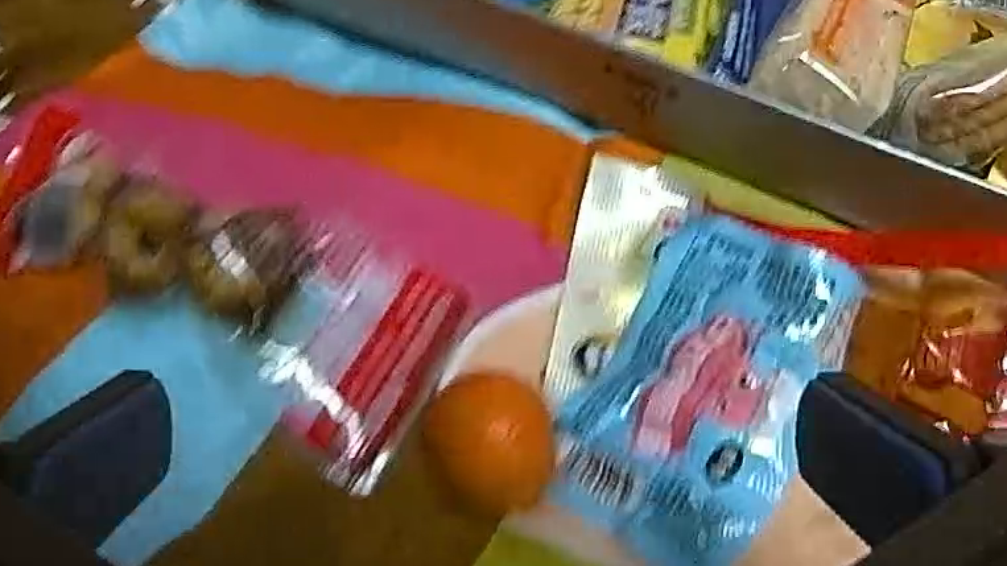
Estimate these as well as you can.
Is the small round orange fruit at (488, 438) too big across to fit between gripper fingers set to 2 cm? Reply YES or NO.
YES.
If the robot picked up the light-blue foil pouch, would it need to carry it left or right to reach the small round orange fruit at (488, 438)?
Left.
